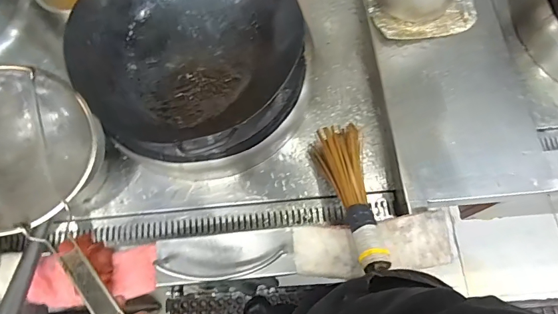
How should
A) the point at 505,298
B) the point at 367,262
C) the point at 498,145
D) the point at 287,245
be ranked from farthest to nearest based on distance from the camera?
the point at 505,298, the point at 498,145, the point at 287,245, the point at 367,262

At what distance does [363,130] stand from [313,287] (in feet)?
2.55

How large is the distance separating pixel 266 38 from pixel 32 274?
0.61 m

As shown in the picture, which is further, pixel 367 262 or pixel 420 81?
pixel 420 81

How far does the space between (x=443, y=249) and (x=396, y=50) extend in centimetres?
43.4

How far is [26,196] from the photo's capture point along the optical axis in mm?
521

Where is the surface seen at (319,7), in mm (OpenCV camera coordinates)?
(101, -370, 930)

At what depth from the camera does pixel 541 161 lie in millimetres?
739

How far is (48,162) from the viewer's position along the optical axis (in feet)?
1.79

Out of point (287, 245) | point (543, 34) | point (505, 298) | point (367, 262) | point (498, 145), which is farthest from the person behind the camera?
point (505, 298)

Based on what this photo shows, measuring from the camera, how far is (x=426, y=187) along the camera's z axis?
73.9 cm

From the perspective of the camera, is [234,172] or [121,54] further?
[234,172]

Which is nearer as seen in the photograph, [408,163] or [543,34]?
[408,163]

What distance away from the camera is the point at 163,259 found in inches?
27.36

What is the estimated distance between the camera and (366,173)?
2.675ft

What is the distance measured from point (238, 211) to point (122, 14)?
0.47 m

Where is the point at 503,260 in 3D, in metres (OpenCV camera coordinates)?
(0.852, 0.391, 1.423)

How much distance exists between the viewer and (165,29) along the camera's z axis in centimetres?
82.1

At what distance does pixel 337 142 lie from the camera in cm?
76.3

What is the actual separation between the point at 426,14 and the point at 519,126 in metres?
0.32

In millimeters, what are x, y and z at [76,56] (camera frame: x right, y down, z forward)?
(-372, -184, 690)

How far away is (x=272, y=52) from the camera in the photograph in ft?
2.48

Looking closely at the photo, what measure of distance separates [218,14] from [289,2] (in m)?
0.18
